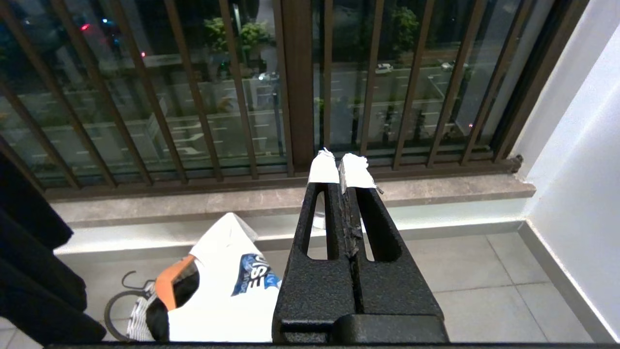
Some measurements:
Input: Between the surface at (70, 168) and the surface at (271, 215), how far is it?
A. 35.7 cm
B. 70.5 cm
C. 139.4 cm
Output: B. 70.5 cm
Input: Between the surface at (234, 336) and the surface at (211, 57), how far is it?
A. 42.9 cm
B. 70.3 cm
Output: B. 70.3 cm
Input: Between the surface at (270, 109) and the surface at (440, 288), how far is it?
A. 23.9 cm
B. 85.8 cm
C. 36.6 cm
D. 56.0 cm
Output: B. 85.8 cm
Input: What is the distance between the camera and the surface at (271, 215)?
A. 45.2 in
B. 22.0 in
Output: A. 45.2 in
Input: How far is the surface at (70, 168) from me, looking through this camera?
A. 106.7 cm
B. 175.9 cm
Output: A. 106.7 cm
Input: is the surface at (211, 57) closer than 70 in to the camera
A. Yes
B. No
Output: A. Yes
